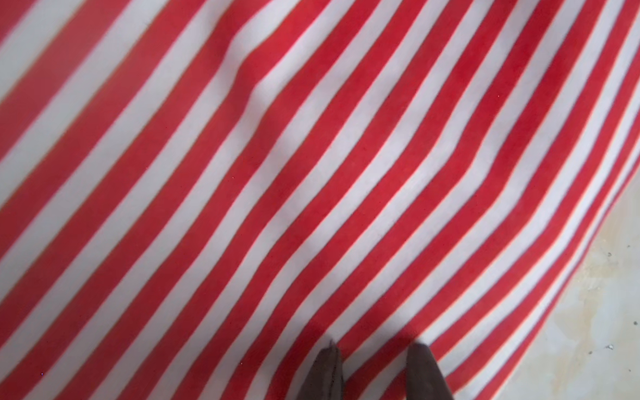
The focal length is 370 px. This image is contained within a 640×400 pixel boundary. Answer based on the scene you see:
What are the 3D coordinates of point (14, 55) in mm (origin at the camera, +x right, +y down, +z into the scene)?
(-52, -24, 69)

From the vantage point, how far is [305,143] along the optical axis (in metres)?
0.090

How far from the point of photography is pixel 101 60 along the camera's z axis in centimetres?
7.3

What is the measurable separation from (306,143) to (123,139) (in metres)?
0.038

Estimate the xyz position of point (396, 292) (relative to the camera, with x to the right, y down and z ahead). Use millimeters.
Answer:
(23, 25, 107)

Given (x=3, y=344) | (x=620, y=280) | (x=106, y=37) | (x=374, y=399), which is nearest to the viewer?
(x=106, y=37)

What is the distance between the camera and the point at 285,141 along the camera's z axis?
3.51 inches

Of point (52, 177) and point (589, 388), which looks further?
point (589, 388)

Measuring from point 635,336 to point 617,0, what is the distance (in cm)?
16.4

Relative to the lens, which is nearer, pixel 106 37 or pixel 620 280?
pixel 106 37

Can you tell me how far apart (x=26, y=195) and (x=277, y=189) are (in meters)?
0.048

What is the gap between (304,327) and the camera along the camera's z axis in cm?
10.8

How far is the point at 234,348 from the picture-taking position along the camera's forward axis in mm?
106

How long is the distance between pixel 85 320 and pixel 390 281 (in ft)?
0.247

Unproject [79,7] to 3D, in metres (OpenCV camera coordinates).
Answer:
(-0.042, -0.032, 0.069)

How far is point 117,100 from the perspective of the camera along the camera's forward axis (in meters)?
0.076

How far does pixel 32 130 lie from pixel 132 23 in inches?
1.03

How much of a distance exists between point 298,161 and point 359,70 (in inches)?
1.01

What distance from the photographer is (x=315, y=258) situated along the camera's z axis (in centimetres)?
10.3

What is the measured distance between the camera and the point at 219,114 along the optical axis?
0.083 metres

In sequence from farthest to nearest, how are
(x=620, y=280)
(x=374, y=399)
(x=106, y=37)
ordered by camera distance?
(x=620, y=280), (x=374, y=399), (x=106, y=37)

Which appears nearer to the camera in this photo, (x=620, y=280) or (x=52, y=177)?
(x=52, y=177)

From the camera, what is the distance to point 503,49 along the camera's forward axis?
0.086 meters
